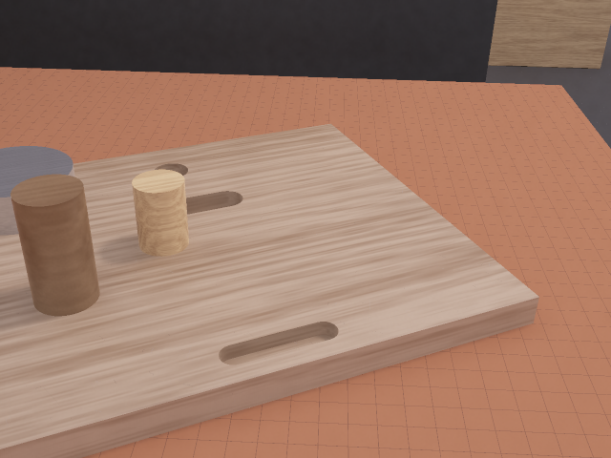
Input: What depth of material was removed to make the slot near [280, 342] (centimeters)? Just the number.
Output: 0.6
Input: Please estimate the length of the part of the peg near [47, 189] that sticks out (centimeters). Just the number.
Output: 4.1
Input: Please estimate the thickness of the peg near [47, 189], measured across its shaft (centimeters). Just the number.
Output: 2.2
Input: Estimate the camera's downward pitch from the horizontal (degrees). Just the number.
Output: 31
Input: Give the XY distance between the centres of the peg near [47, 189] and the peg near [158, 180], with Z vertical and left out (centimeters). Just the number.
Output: 4.5
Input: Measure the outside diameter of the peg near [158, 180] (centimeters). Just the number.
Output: 1.9
